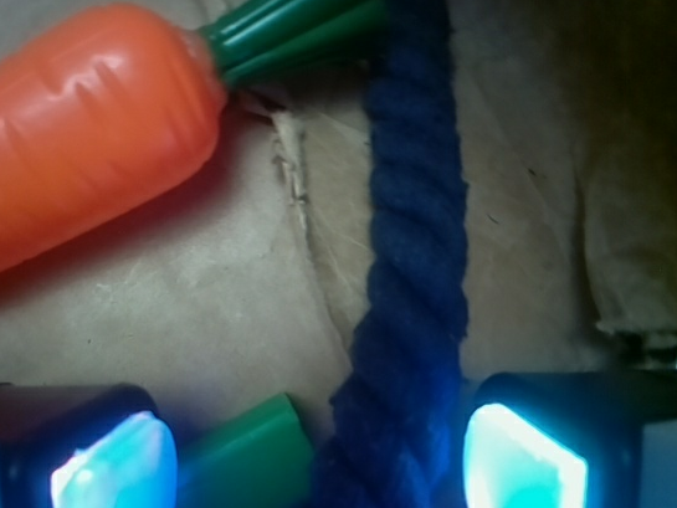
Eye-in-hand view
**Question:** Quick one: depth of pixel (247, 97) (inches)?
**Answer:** It's roughly 3.3 inches from the lens.

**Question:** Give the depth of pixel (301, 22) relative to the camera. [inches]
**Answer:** It's roughly 2.8 inches from the lens.

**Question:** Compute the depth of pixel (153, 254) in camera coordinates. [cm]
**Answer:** About 7.7 centimeters.

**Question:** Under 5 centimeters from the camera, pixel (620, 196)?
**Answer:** No

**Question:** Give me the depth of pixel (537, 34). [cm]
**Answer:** 9.4 centimeters or so.

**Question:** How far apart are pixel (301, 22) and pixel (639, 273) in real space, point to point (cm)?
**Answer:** That's roughly 8.2 centimeters.

